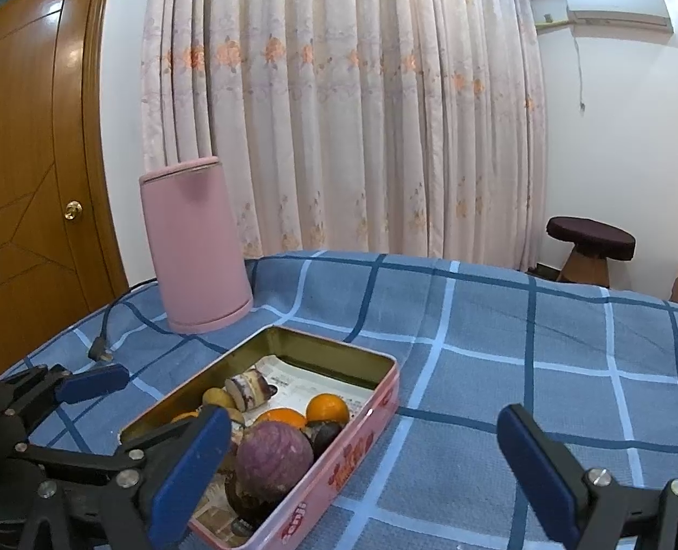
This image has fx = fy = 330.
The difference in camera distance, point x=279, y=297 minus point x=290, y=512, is 34.4 centimetres.
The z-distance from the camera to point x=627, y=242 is 138.1 centimetres.
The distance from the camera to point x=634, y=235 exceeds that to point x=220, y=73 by 75.1 centimetres.
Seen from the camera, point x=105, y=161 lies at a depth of 85.0 centimetres.
